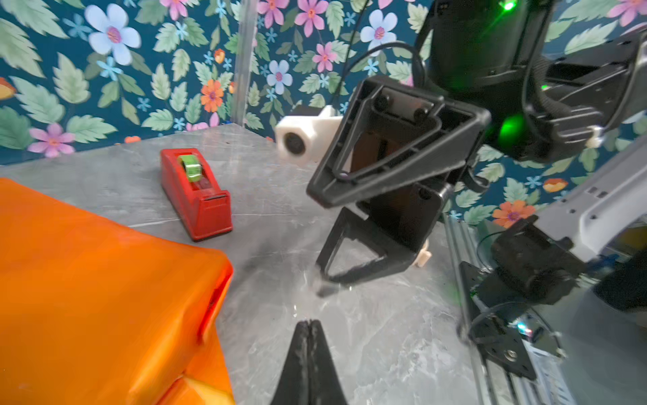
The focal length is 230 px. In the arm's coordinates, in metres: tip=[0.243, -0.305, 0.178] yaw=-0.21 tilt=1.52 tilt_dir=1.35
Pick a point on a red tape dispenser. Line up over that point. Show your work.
Red tape dispenser: pixel (196, 196)
Spot straight below the gripper: below the image
Error right in the image ≈ -0.131 m
Error up in the image ≈ 0.213 m
Image right, in the arm's axes = (cos(yaw), sin(yaw)) = (cos(-0.21), sin(-0.21)) = (0.978, -0.208)
Image up, in the arm's axes = (-sin(yaw), cos(yaw)) = (0.208, 0.978)
Move = error right * image right + error up * image up = -0.131 * (0.978, -0.208) + 0.213 * (0.208, 0.978) = (-0.084, 0.236) m
New position = tip + move = (0.243, -0.305) + (-0.084, 0.236) = (0.159, -0.069) m
Length of the move = sqrt((-0.084)^2 + 0.236^2) = 0.251 m
Lined up already (within 0.02 m)? 0.251 >= 0.02, so no
